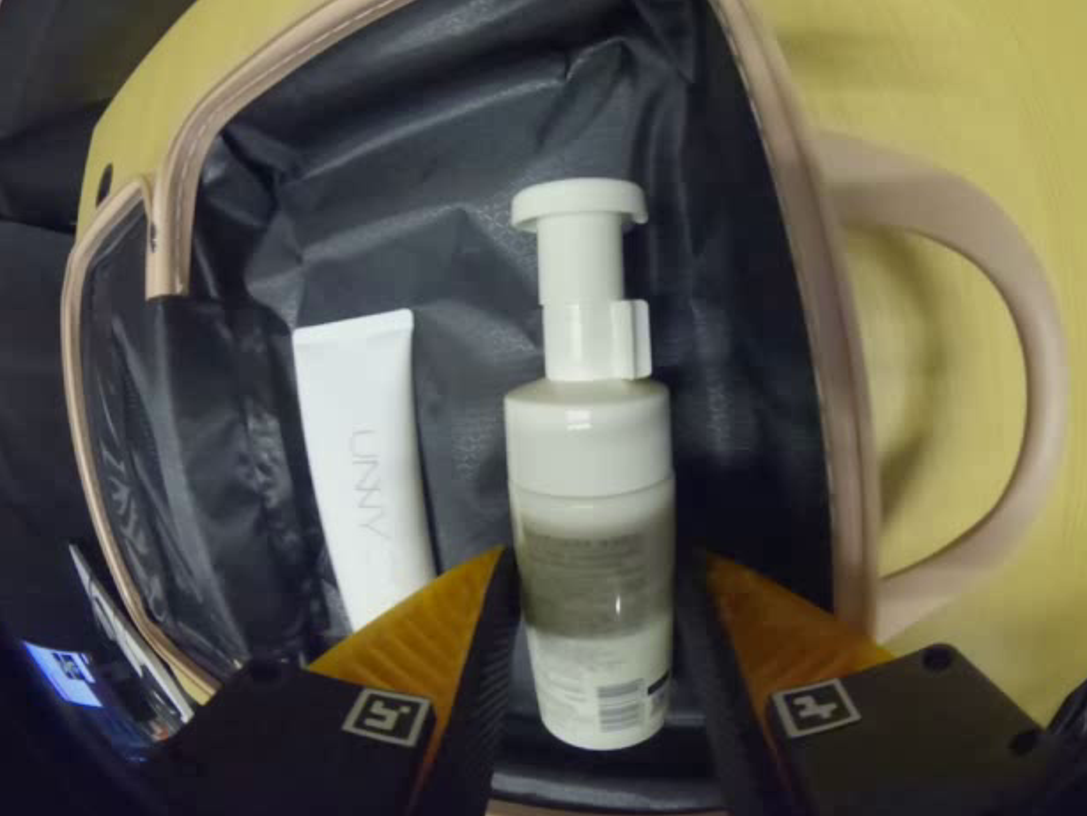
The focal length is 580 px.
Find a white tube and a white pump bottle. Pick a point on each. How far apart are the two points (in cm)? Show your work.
White tube: pixel (363, 482), depth ≈ 20.5 cm
White pump bottle: pixel (592, 491), depth ≈ 10.9 cm
Difference across the image ≈ 8.9 cm
Depth difference = 20.5 - 10.9 = 9.6 cm
Straight-line distance = √(difference across the image² + depth difference²) = √(8.9² + 9.6²) = 13.1 cm
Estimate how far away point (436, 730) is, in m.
0.062
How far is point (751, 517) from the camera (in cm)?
15.9
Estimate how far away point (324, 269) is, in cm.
20.7
